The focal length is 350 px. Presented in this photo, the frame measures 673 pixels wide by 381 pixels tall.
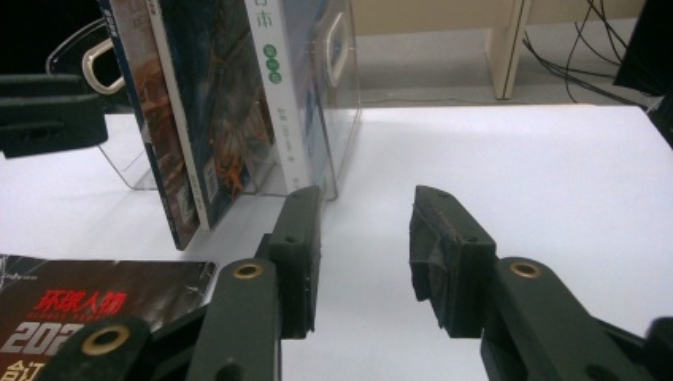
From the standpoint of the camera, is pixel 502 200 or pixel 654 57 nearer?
pixel 502 200

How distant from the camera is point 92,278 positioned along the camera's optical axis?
0.920ft

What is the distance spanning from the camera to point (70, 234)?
334 mm

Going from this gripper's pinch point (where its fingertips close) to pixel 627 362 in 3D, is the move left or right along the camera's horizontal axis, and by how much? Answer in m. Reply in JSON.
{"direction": "right", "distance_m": 0.032}

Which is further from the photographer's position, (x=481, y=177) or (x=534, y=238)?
(x=481, y=177)

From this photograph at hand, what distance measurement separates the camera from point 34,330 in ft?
0.831

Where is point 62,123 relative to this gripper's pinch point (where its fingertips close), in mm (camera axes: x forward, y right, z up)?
(40, -130, 37)

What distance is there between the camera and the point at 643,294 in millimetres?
219

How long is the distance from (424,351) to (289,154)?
0.150m

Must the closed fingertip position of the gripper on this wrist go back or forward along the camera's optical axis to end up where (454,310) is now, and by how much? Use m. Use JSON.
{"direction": "back", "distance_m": 0.037}

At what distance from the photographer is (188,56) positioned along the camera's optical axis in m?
0.225

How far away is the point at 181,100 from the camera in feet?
0.742

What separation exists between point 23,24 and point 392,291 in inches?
62.77

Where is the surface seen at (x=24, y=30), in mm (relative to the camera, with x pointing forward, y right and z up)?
(1192, -1081, 555)

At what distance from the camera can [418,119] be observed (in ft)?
1.292

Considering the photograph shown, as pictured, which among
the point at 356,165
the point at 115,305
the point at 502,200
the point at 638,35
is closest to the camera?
the point at 115,305

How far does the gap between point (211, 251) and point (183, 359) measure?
247mm

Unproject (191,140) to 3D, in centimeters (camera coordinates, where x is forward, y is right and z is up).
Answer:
(24.5, -10.3, 3.6)

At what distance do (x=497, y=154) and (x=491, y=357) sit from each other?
11.87 inches

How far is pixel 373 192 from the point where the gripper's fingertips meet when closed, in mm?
208

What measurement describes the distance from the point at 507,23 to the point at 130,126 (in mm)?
1488

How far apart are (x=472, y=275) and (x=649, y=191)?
11.94 inches

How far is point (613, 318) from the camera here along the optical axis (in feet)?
0.693

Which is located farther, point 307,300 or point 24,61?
point 24,61

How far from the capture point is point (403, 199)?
0.308m

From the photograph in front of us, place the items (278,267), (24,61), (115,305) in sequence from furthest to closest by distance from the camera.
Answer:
(24,61) → (115,305) → (278,267)

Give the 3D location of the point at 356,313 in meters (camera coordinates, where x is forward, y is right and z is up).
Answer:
(0.237, 0.014, -0.084)
